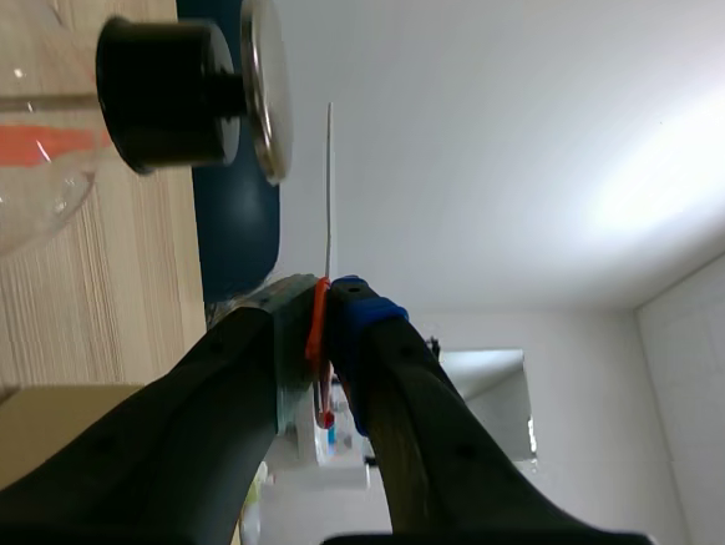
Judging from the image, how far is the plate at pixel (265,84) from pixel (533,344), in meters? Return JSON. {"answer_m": 2.788}
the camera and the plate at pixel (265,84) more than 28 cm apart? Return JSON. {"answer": false}
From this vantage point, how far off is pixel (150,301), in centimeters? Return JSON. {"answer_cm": 40.7}
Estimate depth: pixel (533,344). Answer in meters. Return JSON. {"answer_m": 2.688}
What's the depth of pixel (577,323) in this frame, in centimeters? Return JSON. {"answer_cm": 271.3}
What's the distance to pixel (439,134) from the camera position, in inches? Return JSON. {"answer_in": 54.8}
